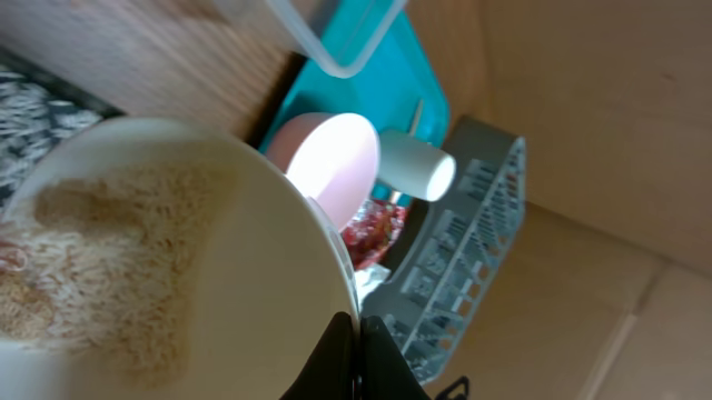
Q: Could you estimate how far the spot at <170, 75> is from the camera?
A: 0.220m
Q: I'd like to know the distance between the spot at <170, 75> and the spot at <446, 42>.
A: 0.368m
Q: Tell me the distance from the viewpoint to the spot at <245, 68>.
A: 0.257m
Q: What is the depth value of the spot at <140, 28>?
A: 0.197m
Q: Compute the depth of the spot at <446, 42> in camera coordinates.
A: 0.473m
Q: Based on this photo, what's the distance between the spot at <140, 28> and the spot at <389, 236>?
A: 0.315m
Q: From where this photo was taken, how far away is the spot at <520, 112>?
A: 0.719m
